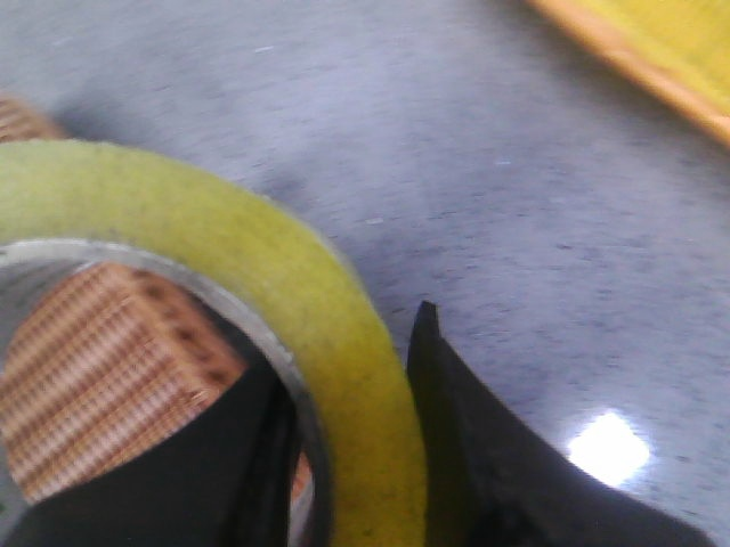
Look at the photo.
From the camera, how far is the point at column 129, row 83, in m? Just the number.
0.336
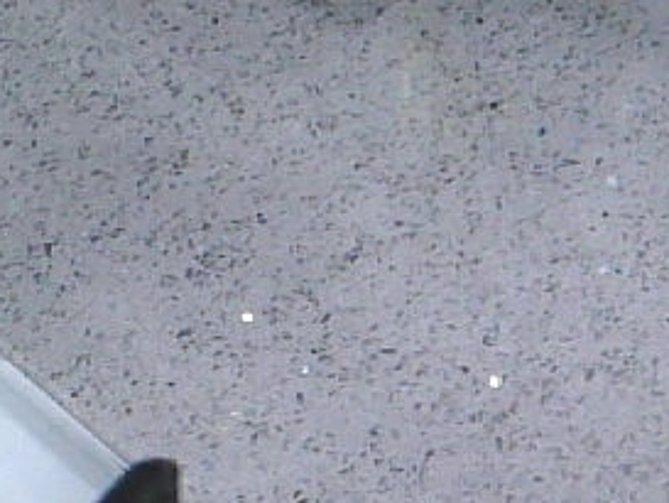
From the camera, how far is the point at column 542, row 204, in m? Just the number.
0.351
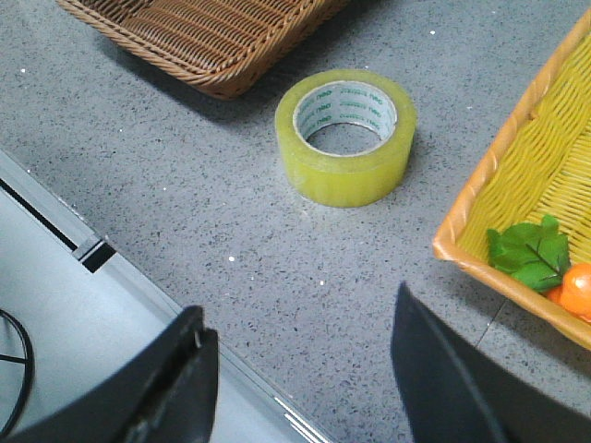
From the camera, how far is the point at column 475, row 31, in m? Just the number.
0.473
